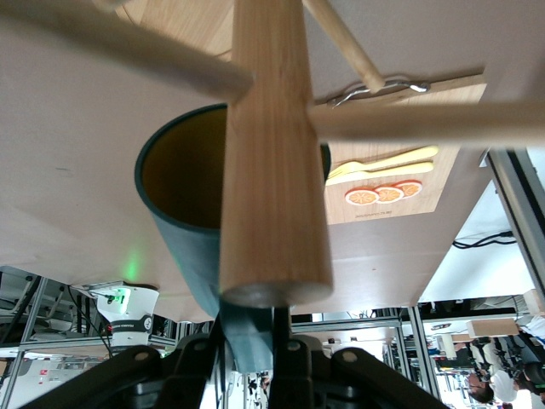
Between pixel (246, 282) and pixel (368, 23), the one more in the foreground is pixel (246, 282).
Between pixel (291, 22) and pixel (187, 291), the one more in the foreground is pixel (291, 22).
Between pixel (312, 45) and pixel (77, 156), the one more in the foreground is pixel (312, 45).
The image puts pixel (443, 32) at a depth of 332 millimeters.
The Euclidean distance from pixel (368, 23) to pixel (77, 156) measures 433 millimeters.
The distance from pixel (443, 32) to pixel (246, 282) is 357 millimeters.
